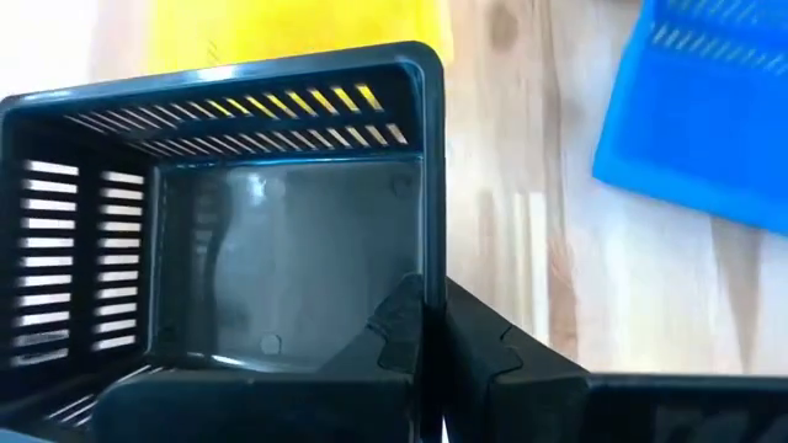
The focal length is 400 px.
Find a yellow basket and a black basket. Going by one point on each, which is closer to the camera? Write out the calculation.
Yellow basket: pixel (209, 32), depth ≈ 27.2 cm
Black basket: pixel (223, 198), depth ≈ 17.1 cm
Depths: 17.1 < 27.2
Answer: black basket
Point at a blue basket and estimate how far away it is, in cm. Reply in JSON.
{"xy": [693, 149], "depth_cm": 24.1}
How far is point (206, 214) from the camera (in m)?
0.172
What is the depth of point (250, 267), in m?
0.165
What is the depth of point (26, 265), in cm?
13.8
